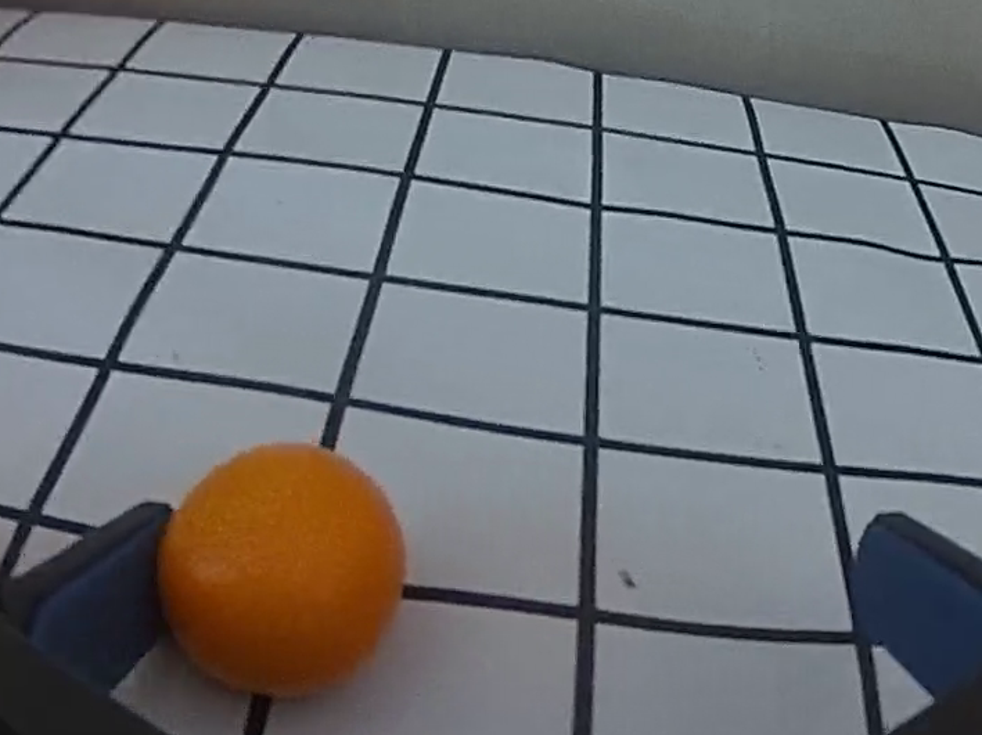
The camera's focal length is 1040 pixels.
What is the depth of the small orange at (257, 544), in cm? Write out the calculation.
Real size ≈ 3.0 cm
Edges: (197, 484), (369, 656)
Size in pixels = √((369 - 197)² + (656 - 484)²) = 243 px
Distance = focal length · real size / size in pixels = 1040 · 3.0 / 243 = 12.8 cm
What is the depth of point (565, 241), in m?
0.247
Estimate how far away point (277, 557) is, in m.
0.117
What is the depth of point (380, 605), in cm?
12.6
